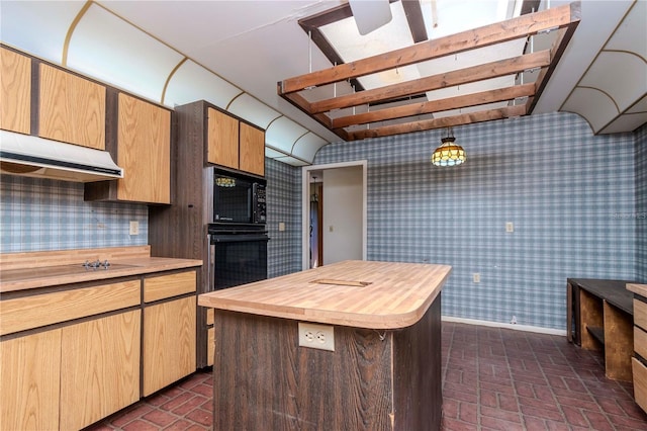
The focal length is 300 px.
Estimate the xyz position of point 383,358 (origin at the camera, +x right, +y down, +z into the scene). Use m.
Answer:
(0.18, 0.44, 0.92)

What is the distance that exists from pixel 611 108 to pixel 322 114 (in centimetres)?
265

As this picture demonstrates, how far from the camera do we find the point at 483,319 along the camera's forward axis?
3734mm

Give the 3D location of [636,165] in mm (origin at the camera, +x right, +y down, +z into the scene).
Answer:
(3307, -529, 3186)

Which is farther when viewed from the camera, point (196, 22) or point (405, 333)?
point (196, 22)

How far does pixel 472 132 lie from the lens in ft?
12.7

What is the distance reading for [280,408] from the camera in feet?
3.50

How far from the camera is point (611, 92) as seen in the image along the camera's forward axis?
8.57ft

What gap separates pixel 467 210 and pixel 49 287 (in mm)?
4036

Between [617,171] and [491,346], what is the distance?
7.68ft

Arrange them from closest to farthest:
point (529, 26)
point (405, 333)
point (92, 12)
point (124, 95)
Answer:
point (405, 333), point (529, 26), point (92, 12), point (124, 95)

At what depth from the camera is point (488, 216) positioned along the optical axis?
3.77 m

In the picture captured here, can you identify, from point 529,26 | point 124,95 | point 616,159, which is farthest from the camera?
point 616,159

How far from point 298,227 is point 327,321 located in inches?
165

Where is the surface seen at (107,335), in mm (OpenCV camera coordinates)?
(-1316, 731, 1838)

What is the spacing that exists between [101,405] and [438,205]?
3.84 metres

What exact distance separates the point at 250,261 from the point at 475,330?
8.97 feet

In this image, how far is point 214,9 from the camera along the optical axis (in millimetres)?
1931

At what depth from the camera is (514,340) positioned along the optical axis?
10.6 feet

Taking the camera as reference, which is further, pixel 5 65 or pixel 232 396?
pixel 5 65

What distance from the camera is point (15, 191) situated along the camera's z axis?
194 centimetres

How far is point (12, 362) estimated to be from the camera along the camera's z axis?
1.44m

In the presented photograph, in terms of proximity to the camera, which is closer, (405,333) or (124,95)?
(405,333)
